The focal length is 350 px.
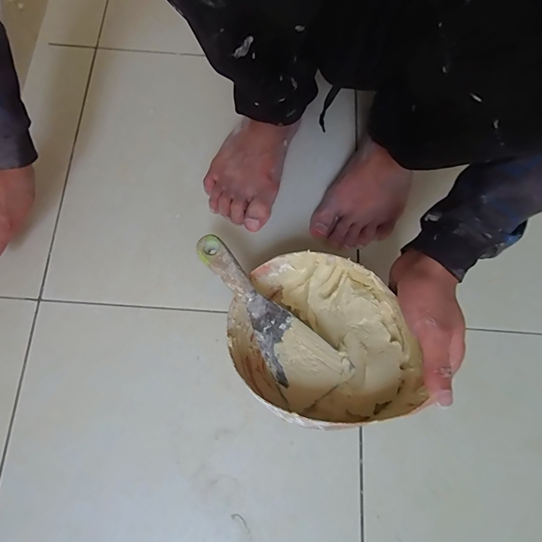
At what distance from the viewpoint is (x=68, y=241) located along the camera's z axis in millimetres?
449

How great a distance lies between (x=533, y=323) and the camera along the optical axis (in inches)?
18.37

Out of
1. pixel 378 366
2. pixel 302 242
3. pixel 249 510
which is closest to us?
pixel 378 366

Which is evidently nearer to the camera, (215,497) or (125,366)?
(215,497)

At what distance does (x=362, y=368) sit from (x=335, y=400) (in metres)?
0.04

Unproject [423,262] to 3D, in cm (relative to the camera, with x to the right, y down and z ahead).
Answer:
(12.7, -0.7, 30.1)

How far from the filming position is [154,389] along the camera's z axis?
0.40 metres

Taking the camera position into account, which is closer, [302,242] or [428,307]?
[428,307]

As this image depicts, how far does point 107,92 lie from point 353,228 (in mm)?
420

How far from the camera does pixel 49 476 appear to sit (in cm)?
36.0

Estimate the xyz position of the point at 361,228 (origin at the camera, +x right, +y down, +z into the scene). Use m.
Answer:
(0.116, -0.053, 0.462)

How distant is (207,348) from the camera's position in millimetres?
418

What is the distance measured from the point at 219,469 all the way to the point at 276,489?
2.65 inches

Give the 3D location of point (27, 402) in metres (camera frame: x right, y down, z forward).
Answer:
(-0.280, 0.151, 0.376)

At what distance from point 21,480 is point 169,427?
6.61 inches

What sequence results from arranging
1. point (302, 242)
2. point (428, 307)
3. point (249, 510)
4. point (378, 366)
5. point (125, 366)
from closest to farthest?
point (428, 307)
point (378, 366)
point (249, 510)
point (125, 366)
point (302, 242)

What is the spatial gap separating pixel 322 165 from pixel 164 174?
0.733 feet

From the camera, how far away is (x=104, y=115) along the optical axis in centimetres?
51.5

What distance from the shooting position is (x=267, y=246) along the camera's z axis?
0.46m

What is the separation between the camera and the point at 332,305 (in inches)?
14.65

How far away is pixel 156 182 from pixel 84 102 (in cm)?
17.5

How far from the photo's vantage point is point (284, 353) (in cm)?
33.7

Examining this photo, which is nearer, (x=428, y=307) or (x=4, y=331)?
(x=428, y=307)
